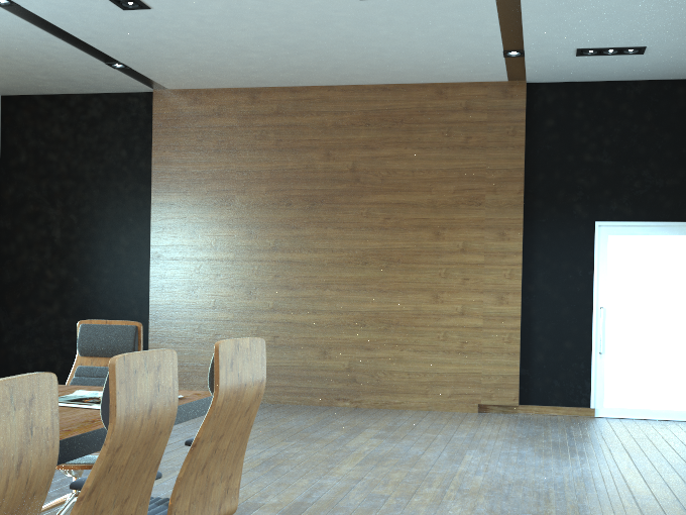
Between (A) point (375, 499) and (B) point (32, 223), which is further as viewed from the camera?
(B) point (32, 223)

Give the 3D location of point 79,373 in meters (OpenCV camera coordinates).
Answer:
(-1.48, 0.65, 5.04)

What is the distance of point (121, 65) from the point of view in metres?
9.82

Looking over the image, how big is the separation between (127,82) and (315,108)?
2.21m

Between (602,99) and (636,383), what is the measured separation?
315 centimetres

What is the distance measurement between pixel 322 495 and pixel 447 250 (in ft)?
16.0

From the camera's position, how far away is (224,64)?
9.65 meters

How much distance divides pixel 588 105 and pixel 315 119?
3093mm

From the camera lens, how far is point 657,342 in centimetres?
967

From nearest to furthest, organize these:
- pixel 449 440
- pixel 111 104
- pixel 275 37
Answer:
pixel 449 440
pixel 275 37
pixel 111 104

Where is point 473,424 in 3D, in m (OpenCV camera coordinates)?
(1.33, 1.70, 9.01)

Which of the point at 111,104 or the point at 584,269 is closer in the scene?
the point at 584,269

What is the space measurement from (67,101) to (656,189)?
712 cm

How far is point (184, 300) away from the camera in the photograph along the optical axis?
10759 mm

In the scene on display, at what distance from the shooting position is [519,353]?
9.87m

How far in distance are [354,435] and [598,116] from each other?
454cm

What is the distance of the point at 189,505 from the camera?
3.21 meters

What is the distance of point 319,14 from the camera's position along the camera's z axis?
7.88 meters

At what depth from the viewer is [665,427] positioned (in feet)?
29.6

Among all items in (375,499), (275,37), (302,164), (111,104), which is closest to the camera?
(375,499)

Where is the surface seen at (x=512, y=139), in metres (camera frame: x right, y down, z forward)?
(1.90, -1.31, 10.00)

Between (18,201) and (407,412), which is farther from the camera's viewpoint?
(18,201)

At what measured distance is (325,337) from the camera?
10.4m
